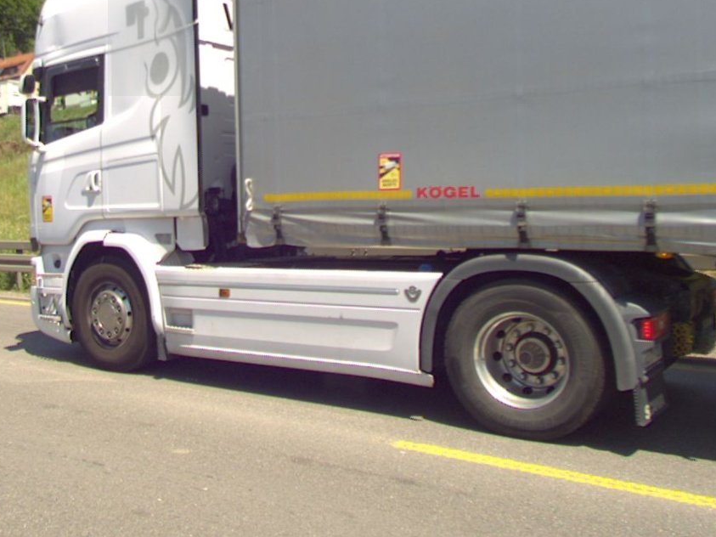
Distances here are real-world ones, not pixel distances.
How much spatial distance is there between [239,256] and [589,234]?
2.66m

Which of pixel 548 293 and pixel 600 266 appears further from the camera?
pixel 600 266

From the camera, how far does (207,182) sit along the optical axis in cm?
675

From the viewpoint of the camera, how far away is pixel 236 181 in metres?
6.59

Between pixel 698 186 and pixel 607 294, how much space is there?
776 millimetres

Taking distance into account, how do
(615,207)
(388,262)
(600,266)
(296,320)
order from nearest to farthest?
(615,207) → (600,266) → (296,320) → (388,262)

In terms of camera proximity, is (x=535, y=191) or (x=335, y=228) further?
(x=335, y=228)

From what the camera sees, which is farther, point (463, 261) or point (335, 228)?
point (463, 261)

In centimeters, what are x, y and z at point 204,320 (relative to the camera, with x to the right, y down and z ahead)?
(-124, 42, 681)

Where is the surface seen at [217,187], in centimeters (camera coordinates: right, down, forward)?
(-113, -63, 670)

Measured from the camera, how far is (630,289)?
523 cm

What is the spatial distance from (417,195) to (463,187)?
33cm

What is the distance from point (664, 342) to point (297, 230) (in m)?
2.46

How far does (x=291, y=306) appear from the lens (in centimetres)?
634

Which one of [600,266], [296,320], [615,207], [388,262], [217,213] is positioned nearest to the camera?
[615,207]

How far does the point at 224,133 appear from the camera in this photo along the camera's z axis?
6650 millimetres

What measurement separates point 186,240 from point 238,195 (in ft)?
2.02

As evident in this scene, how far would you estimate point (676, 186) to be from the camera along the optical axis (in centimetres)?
503

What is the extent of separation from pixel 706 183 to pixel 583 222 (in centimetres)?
65

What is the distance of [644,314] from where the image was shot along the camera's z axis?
521cm

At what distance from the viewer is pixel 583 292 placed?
209 inches

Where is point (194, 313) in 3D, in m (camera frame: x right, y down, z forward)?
(-1.32, 0.36, 6.80)

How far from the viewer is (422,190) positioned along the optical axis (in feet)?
18.9
